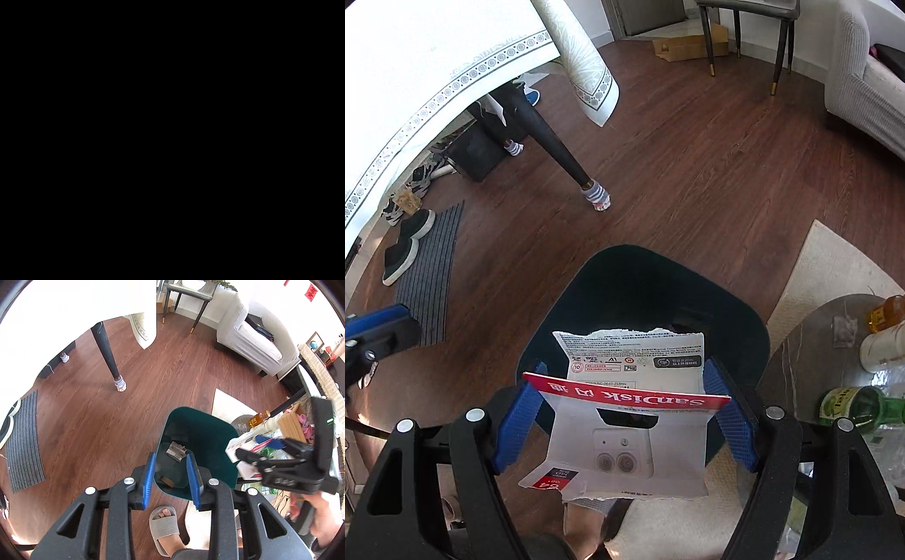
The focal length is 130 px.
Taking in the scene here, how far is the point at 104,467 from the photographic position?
47.5 cm

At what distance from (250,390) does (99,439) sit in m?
1.09

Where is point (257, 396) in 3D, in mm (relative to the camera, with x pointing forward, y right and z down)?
(917, 714, -220)

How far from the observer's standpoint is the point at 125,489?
0.07 meters

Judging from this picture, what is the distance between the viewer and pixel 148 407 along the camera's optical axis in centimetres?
63.2

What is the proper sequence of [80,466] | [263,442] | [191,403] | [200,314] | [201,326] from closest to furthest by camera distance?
[263,442] < [80,466] < [191,403] < [200,314] < [201,326]

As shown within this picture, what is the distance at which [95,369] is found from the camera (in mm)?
647

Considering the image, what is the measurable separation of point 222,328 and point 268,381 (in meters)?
0.79

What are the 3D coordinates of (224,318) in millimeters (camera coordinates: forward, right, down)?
(797, 456, -889)

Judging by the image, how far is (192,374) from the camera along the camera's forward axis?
79.9 cm

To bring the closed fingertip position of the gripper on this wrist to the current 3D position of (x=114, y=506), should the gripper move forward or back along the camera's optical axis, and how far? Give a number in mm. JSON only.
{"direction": "back", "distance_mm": 76}

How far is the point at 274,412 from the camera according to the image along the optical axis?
47.7 cm

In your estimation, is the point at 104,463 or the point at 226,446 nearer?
the point at 226,446

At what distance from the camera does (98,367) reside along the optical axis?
0.66 m

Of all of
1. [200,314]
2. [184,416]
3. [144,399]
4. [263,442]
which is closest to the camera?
[263,442]

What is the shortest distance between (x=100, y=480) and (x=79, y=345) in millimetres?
949

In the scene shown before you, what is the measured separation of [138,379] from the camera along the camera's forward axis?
0.68m

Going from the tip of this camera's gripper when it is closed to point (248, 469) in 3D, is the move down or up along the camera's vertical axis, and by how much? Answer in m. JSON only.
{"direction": "down", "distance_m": 0.036}

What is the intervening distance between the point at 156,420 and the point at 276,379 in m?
1.63

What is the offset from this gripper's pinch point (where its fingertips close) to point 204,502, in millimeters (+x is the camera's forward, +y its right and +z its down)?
(-65, 19, 11)

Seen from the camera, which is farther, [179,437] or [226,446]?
[179,437]

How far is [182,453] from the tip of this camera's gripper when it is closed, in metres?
0.45

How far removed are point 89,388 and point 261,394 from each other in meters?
1.28

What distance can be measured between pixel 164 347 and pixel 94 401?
62.0 centimetres

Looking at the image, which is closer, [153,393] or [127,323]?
[153,393]

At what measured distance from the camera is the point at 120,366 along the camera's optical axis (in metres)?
0.69

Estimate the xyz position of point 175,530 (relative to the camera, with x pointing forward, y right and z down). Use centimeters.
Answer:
(38.0, 1.4, 40.9)
